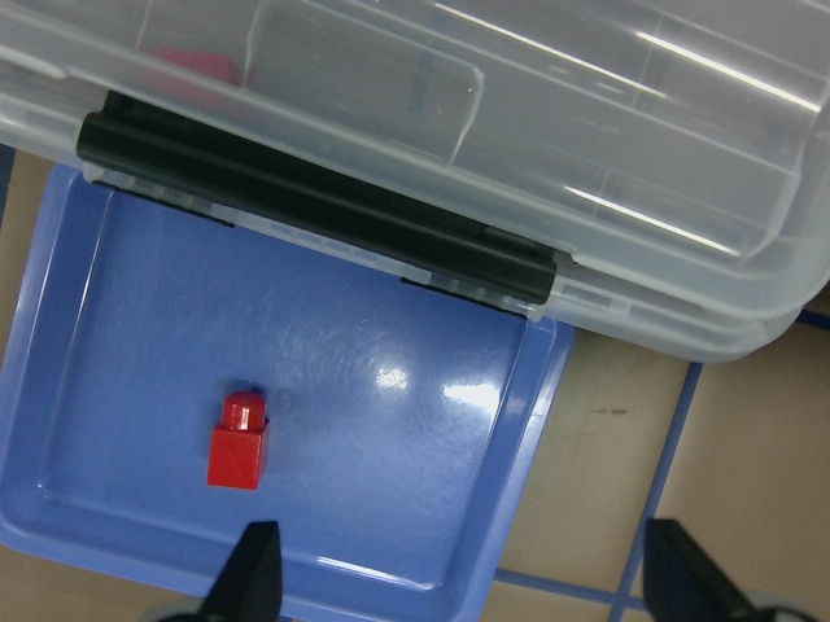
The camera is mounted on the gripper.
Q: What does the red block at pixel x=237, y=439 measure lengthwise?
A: about 60 mm
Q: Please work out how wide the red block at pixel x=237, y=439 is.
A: about 34 mm
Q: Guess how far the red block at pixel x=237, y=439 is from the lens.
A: about 378 mm
